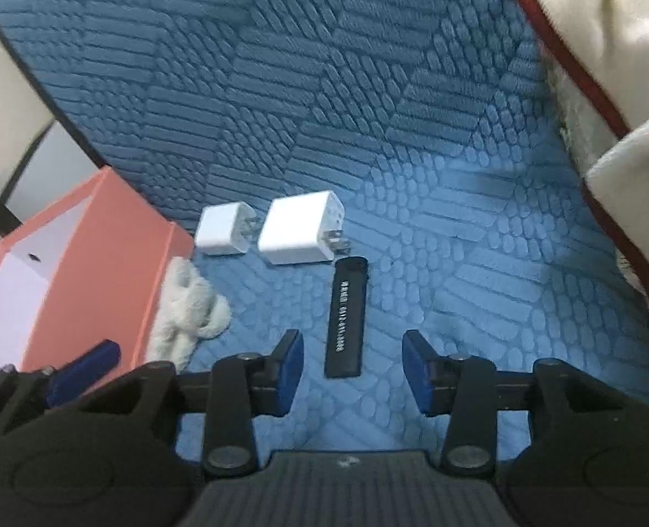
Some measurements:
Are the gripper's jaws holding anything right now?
No, the jaws are open and empty.
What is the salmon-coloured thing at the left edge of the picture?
an open box
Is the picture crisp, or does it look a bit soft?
a bit soft
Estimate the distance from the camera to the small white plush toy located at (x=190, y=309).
28.9 centimetres
